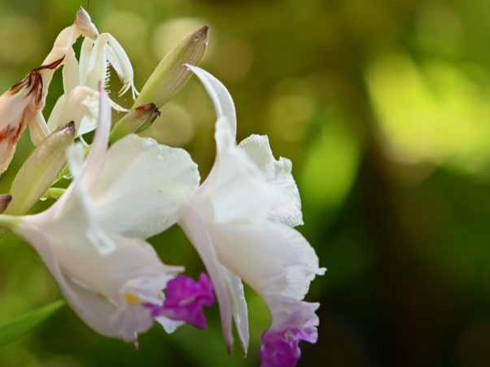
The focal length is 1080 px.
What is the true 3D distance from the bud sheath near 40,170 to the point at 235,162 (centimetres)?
I get 4.0 centimetres.
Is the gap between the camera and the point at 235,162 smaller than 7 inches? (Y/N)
N.
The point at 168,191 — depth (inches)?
Estimated at 8.7 inches.
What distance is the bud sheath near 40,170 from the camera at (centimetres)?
Roughly 22.1 centimetres.
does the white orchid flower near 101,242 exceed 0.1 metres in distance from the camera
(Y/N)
Y.
